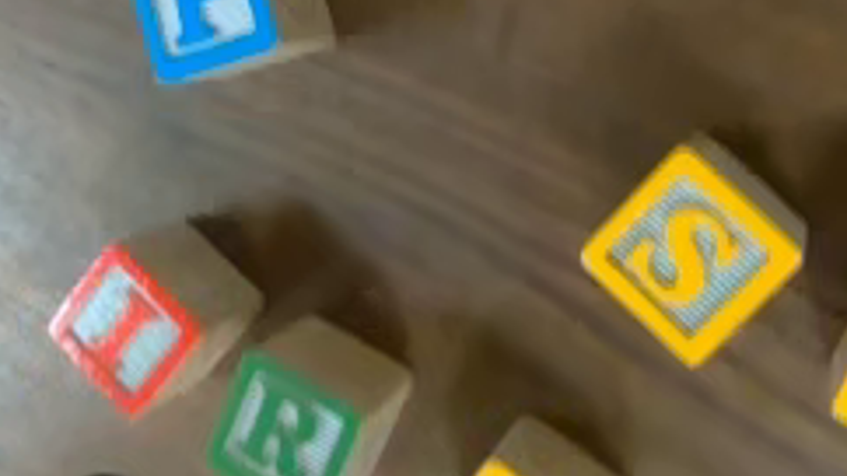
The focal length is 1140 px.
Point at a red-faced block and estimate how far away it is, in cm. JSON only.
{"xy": [152, 323], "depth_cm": 25.1}
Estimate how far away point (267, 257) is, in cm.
27.5
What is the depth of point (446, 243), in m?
0.260
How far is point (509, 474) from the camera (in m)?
0.229
